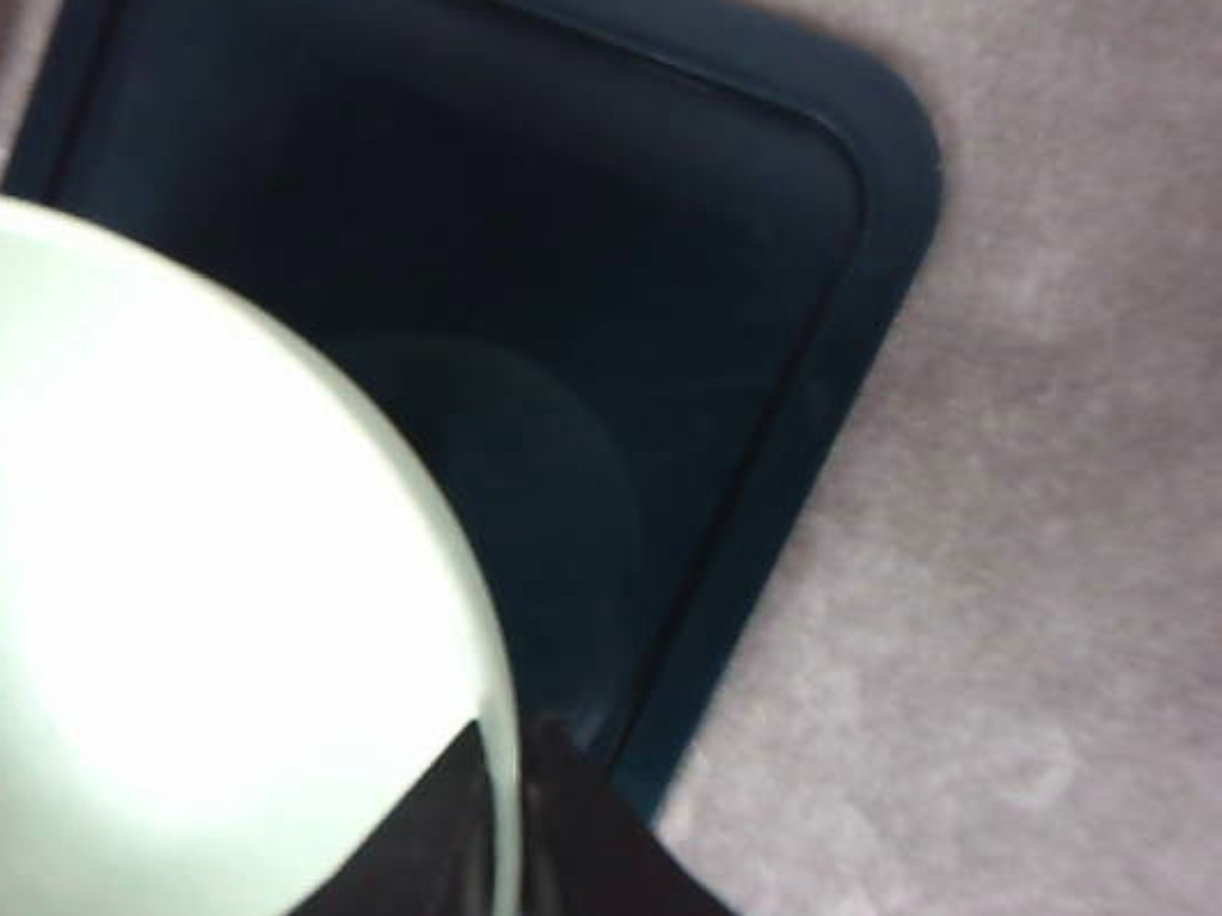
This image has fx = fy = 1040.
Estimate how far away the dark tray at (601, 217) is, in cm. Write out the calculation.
Actual size ≈ 15.8 cm
Opposite edges: (37, 88), (819, 465)
Apparent size = √((819 − 37)² + (465 − 88)²) = 868 px
Distance from the camera = focal length × actual size / apparent size = 1040 × 15.8 / 868 = 18.9 cm
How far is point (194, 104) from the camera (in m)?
0.19
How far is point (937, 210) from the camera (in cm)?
16.1
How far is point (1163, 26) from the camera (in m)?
0.16
